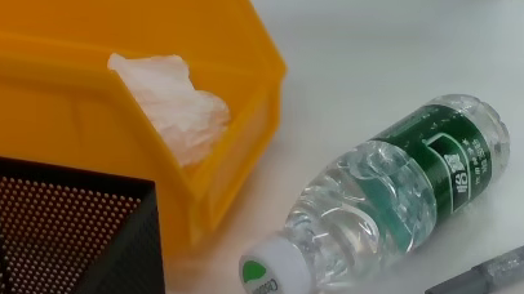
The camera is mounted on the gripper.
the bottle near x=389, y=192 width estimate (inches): 2.3
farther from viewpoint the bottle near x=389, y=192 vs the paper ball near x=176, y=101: paper ball
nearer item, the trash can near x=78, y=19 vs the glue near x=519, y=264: glue
